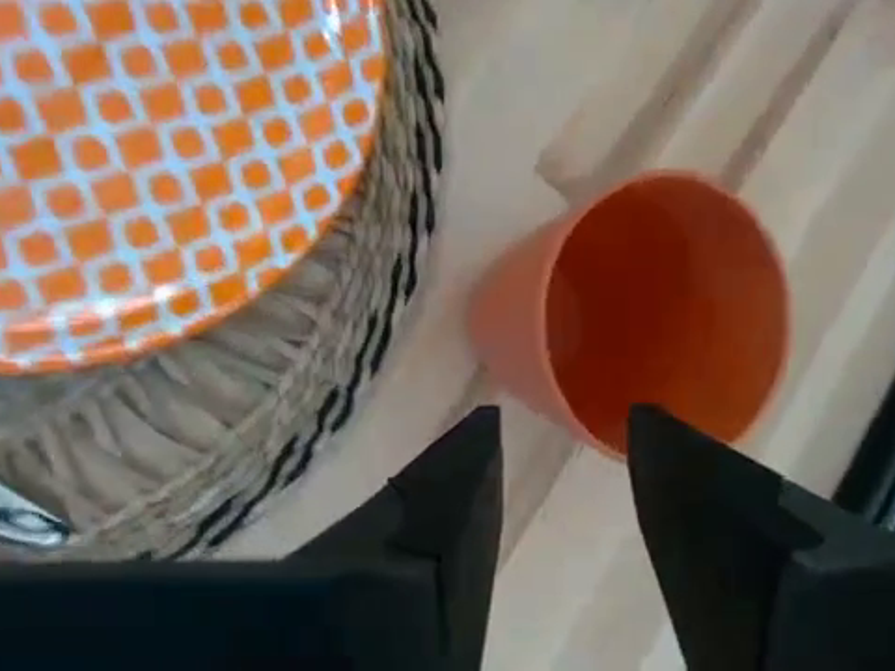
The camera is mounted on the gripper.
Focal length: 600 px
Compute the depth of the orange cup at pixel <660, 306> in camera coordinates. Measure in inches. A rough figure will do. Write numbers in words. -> Nine inches.
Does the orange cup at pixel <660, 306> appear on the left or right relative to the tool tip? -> Right.
